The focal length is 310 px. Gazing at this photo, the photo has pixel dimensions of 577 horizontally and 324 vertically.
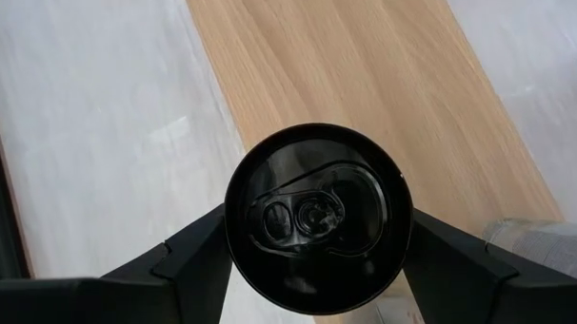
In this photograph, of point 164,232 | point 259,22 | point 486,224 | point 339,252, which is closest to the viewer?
point 339,252

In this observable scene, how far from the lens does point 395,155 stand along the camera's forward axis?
0.659 ft

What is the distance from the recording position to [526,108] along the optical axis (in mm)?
237

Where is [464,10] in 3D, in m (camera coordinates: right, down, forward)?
(0.141, -0.121, 0.247)

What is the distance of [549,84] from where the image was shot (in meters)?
0.23

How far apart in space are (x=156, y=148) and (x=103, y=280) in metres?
0.26

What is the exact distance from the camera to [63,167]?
0.29 metres

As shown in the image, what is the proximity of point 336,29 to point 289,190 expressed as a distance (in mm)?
157

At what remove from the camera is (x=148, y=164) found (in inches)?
10.97

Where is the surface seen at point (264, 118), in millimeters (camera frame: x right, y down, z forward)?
(-17, -30, 215)

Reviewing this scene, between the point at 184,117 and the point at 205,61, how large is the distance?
0.05m

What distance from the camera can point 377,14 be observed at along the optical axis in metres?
0.21

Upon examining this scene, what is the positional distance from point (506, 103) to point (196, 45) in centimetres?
26.1

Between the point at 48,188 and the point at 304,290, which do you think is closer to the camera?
the point at 304,290

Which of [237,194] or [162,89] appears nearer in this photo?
[237,194]

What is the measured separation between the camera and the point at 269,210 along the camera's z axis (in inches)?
3.66

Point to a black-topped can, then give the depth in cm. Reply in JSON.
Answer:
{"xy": [314, 214], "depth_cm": 9.2}

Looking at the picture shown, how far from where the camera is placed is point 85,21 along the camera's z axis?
0.968 feet
